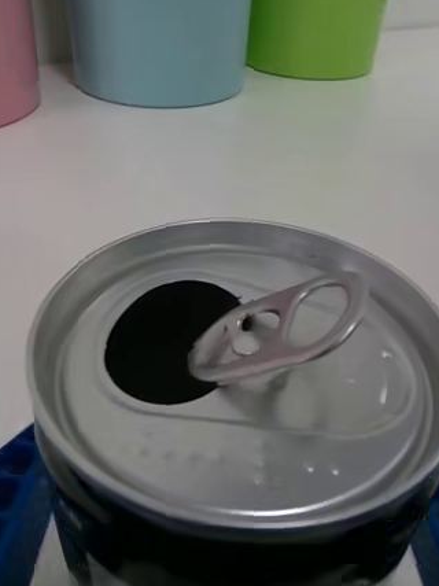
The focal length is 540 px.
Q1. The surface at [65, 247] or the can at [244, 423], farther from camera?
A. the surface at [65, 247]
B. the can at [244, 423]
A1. A. the surface at [65, 247]

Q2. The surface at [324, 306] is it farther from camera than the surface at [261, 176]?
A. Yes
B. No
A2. B. No

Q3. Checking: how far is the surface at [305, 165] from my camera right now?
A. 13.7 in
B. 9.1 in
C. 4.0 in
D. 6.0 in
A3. A. 13.7 in

